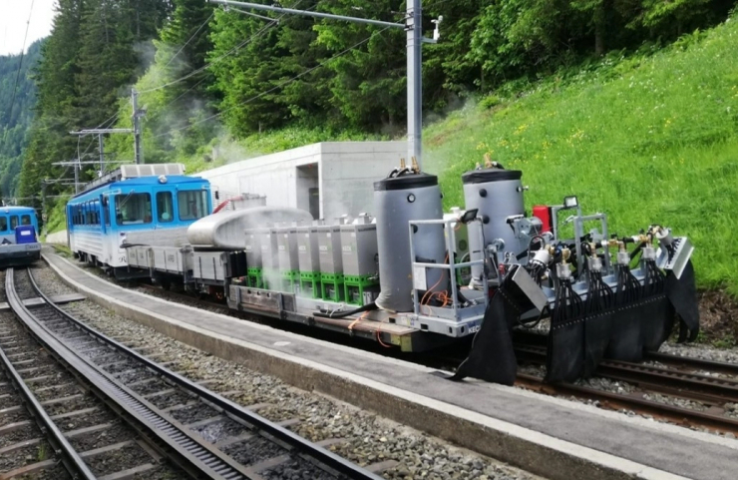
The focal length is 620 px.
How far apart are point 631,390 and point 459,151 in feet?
49.0

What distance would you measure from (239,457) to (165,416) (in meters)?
1.39

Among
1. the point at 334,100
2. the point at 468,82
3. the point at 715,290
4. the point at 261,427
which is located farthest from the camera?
the point at 334,100

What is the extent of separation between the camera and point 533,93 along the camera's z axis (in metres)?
23.5

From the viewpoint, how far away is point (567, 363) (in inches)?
244

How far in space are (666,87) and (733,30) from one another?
3.74 meters

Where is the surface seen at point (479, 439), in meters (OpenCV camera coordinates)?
(0.85, 1.54, 4.79)

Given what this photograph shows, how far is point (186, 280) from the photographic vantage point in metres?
13.8

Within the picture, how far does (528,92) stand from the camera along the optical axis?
952 inches

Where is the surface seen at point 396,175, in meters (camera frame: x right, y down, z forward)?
(0.33, -0.78, 7.46)

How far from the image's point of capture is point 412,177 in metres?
7.26

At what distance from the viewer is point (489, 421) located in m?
4.81

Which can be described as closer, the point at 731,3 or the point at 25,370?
the point at 25,370

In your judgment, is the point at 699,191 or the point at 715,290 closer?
the point at 715,290

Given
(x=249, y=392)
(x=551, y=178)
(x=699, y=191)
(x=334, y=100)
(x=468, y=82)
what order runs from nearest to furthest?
(x=249, y=392)
(x=699, y=191)
(x=551, y=178)
(x=468, y=82)
(x=334, y=100)

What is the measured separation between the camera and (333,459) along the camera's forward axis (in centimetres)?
475

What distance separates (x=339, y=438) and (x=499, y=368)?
1.67 meters

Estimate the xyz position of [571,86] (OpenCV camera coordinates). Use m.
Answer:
(7.04, -5.33, 21.56)

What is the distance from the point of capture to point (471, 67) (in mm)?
27016

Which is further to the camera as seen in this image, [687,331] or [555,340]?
[687,331]

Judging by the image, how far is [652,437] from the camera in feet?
14.1

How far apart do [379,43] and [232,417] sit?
81.1 ft

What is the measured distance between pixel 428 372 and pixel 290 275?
161 inches
